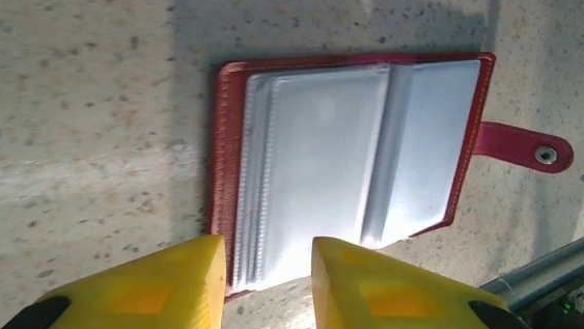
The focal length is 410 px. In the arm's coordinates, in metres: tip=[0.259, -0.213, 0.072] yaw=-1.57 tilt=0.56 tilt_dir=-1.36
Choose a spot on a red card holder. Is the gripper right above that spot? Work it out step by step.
Red card holder: at (543, 152)
Where the gripper would land: (177, 153)
Offset right in the picture ~ 0.192 m
Offset up in the picture ~ -0.034 m
Picture right, in the arm's axes = (cos(yaw), sin(yaw)) = (cos(-1.57), sin(-1.57)) = (0.001, -1.000)
Picture up, in the arm's axes = (-sin(yaw), cos(yaw)) = (1.000, 0.001)
Move = offset right * picture right + offset up * picture up = 0.192 * (0.001, -1.000) + (-0.034) * (1.000, 0.001) = (-0.034, -0.192) m
Target = tip + move = (0.259, -0.213) + (-0.034, -0.192) = (0.225, -0.405) m
Distance to move = sqrt((-0.034)**2 + (-0.192)**2) = 0.195 m
Lined up (within 0.02 m)? 0.195 >= 0.02, so no
